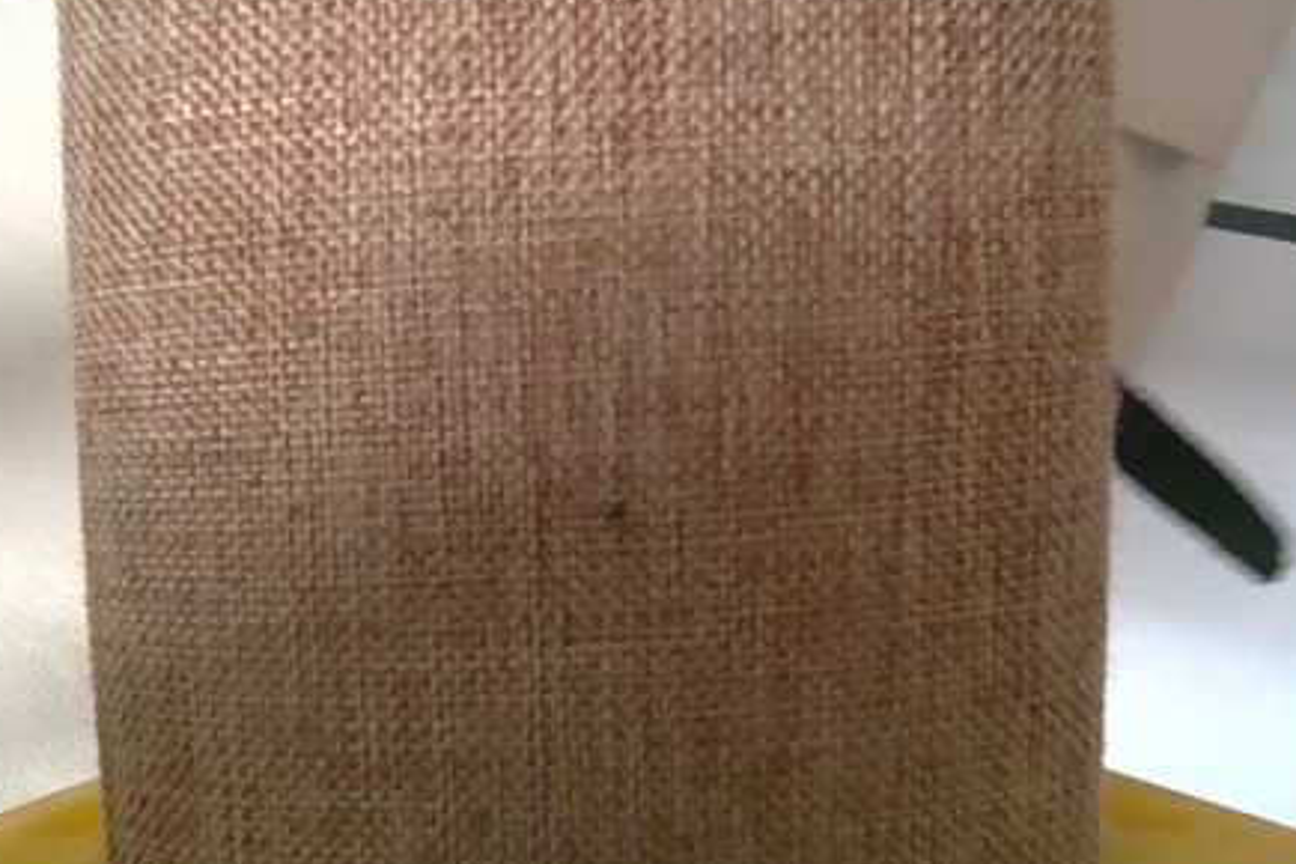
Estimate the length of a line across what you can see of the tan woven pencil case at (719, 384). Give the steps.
True span: about 5.7 cm
Opposite edges: (78, 384), (1109, 384)
Span in the image = 1109 - 78 = 1031 px
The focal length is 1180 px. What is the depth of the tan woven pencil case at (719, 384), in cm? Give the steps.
Depth = focal length * true span / span in the image = 1180 * 5.7 / 1031 = 6.5 cm
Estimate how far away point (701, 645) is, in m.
0.062
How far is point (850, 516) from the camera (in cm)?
6.1
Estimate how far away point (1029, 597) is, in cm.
6.2
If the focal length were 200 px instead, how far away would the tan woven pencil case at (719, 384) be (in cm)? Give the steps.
Depth = focal length * true span / span in the image = 200 * 5.7 / 1031 = 1.1 cm
